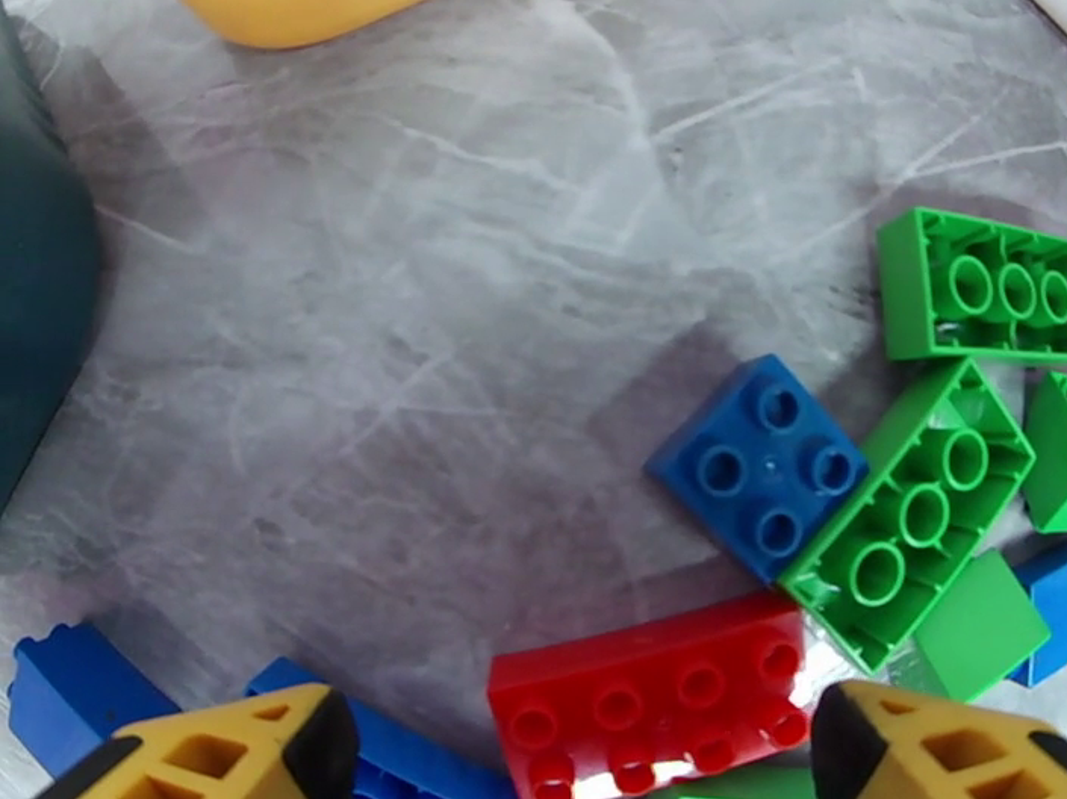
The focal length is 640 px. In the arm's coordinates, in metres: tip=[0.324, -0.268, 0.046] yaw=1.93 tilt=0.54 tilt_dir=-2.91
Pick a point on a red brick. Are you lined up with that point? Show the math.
Red brick: pixel (651, 698)
Where the gripper would land: (591, 674)
Offset right in the picture: about 0.011 m
Offset up in the picture: about -0.005 m
Picture right, in the arm's axes = (cos(yaw), sin(yaw)) = (cos(1.93), sin(1.93)) = (-0.352, 0.936)
Picture up, in the arm's axes = (-sin(yaw), cos(yaw)) = (-0.936, -0.352)
Move = offset right * picture right + offset up * picture up = 0.011 * (-0.352, 0.936) + (-0.005) * (-0.936, -0.352) = (0.001, 0.012) m
Goal = tip + move = (0.324, -0.268) + (0.001, 0.012) = (0.325, -0.256) m
Distance to move = sqrt(0.001^2 + 0.012^2) = 0.012 m
Lined up (within 0.02 m)? 0.012 < 0.02, so yes
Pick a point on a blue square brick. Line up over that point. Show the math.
Blue square brick: pixel (762, 463)
Where the gripper would land: (591, 674)
Offset right in the picture: about 0.032 m
Offset up in the picture: about 0.039 m
Picture right, in the arm's axes = (cos(yaw), sin(yaw)) = (cos(1.93), sin(1.93)) = (-0.352, 0.936)
Picture up, in the arm's axes = (-sin(yaw), cos(yaw)) = (-0.936, -0.352)
Move = offset right * picture right + offset up * picture up = 0.032 * (-0.352, 0.936) + 0.039 * (-0.936, -0.352) = (-0.048, 0.016) m
Goal = tip + move = (0.324, -0.268) + (-0.048, 0.016) = (0.276, -0.252) m
Distance to move = sqrt((-0.048)^2 + 0.016^2) = 0.051 m
Already lined up (within 0.02 m)? 0.051 >= 0.02, so no
